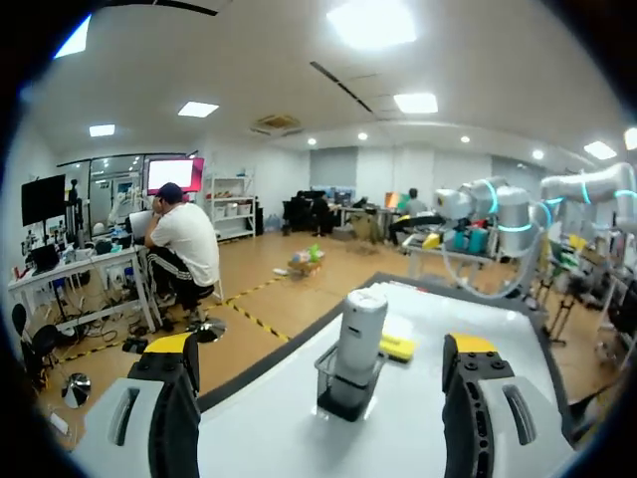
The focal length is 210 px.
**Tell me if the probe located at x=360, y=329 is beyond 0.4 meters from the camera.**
no

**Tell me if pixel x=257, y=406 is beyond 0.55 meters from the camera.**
no

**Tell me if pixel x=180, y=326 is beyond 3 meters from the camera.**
no

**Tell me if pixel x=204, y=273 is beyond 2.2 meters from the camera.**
no

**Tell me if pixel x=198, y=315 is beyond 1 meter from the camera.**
yes

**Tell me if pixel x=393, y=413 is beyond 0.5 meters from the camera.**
no

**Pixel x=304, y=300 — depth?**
approx. 2.17 meters

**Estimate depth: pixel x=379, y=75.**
approx. 1.86 meters

